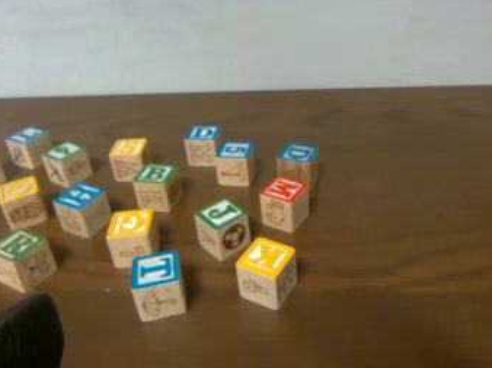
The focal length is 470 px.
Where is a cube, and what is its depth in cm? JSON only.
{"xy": [268, 274], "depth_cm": 29.6}
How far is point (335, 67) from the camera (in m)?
0.603
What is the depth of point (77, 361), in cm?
28.1
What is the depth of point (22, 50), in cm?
60.5
